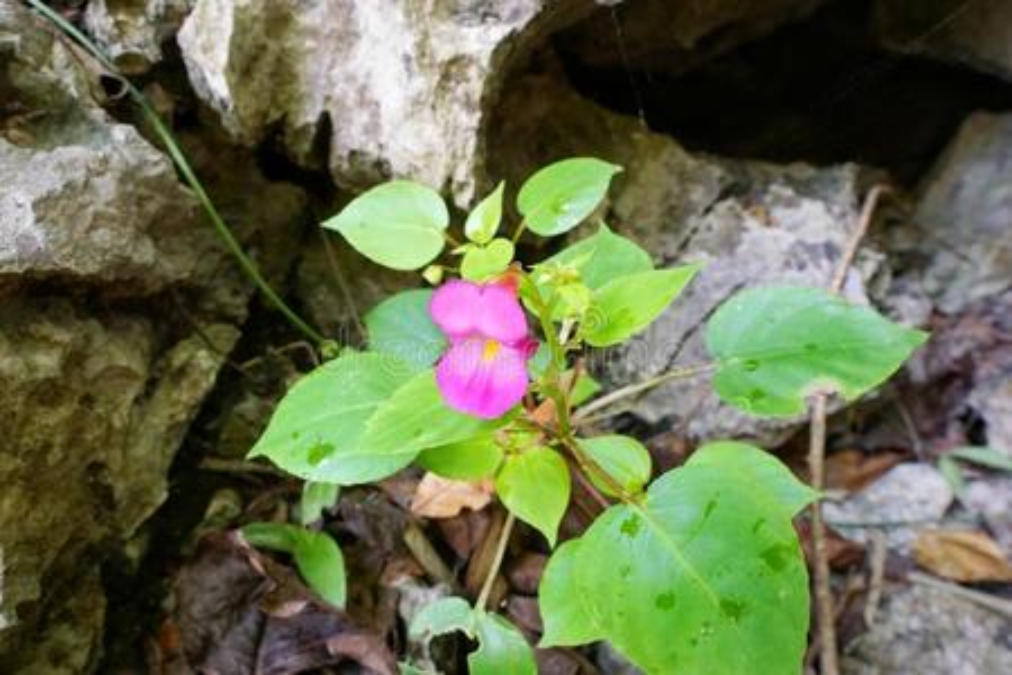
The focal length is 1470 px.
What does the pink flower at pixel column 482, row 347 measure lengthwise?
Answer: It measures roughly 46 mm.
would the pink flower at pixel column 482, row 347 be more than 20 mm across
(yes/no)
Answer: Yes
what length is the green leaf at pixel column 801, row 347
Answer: 83 mm or so.
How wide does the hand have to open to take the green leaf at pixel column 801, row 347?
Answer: My estimate is 47 mm.
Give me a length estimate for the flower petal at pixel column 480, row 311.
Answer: Roughly 32 mm at its longest.
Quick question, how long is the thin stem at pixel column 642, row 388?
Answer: I'd put the thin stem at pixel column 642, row 388 at 58 mm.
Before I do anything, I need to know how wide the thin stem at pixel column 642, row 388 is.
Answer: 3 mm, roughly.
